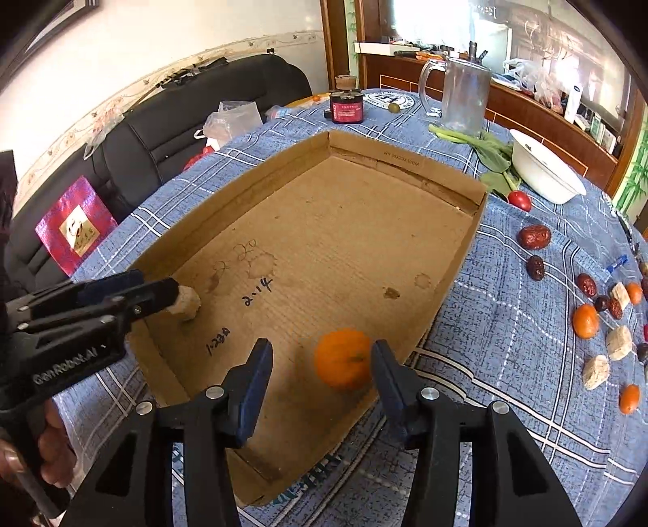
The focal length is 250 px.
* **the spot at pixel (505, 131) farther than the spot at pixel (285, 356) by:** 19.6 cm.
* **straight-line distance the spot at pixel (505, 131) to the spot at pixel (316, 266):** 53.4 cm.
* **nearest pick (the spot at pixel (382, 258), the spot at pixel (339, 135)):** The spot at pixel (382, 258).
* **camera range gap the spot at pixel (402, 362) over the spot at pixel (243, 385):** 3.7 cm.
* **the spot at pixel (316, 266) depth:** 19.6 cm.
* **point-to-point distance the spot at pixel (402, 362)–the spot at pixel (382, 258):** 9.9 cm.
